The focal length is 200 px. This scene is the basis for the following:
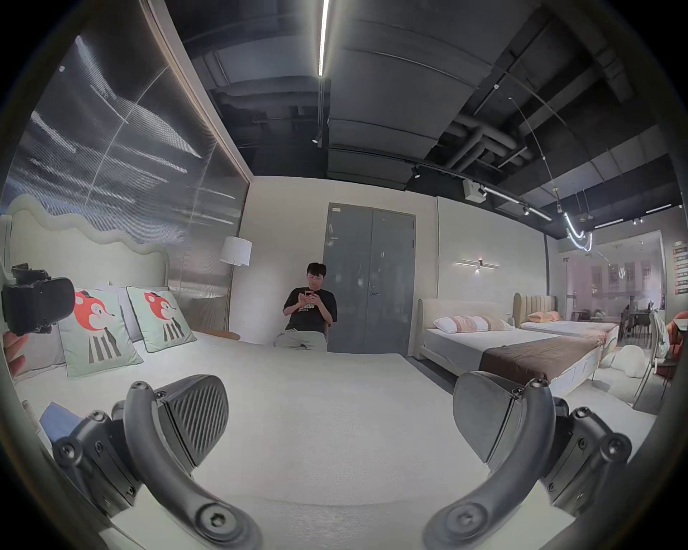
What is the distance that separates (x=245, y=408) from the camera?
541 mm

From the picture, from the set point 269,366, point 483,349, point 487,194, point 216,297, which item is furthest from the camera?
point 487,194

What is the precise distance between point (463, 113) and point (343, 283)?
3.244 metres

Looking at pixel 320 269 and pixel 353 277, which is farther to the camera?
pixel 353 277

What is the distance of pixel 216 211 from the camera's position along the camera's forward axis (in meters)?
2.162

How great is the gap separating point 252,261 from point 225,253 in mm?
778

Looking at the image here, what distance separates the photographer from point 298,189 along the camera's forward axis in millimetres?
3081

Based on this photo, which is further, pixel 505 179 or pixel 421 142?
pixel 505 179

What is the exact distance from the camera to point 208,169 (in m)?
1.778

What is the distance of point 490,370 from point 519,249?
356.9 centimetres

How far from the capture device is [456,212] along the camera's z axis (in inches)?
129.44

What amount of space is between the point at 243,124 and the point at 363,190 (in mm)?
2605

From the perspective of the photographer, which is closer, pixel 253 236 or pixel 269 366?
pixel 269 366

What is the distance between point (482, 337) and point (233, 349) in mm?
2629

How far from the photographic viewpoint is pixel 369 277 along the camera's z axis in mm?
3062

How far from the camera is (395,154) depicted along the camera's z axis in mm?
2353

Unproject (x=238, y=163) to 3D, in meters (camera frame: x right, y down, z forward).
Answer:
(-1.531, -1.641, 2.405)

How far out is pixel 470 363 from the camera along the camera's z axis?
5.435ft

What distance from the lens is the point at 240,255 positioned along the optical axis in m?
2.167

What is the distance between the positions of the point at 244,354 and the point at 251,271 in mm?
2037

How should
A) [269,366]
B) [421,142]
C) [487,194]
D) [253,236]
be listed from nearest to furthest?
1. [269,366]
2. [421,142]
3. [253,236]
4. [487,194]

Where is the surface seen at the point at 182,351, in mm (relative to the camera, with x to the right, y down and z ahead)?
(-909, 423, 856)

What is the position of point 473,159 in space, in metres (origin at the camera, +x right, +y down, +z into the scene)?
(2.306, -2.076, 2.754)
